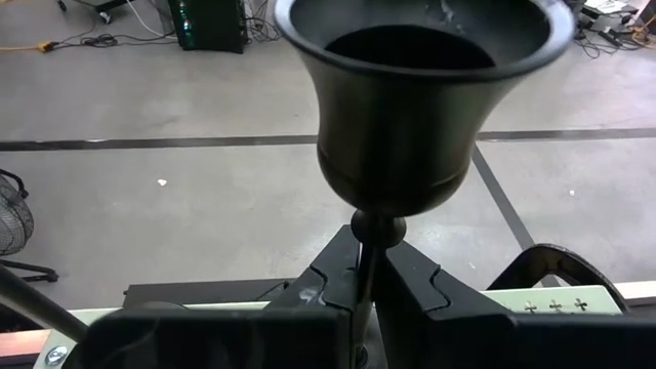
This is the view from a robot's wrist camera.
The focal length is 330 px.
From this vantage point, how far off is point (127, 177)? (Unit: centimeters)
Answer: roughly 159 cm
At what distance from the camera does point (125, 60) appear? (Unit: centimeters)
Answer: roughly 230 cm
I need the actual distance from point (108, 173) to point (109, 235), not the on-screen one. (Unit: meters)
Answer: roughly 0.38 m
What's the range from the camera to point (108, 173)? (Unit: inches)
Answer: roughly 63 in
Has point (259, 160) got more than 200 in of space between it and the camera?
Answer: no
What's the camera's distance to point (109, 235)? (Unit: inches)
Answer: roughly 54 in
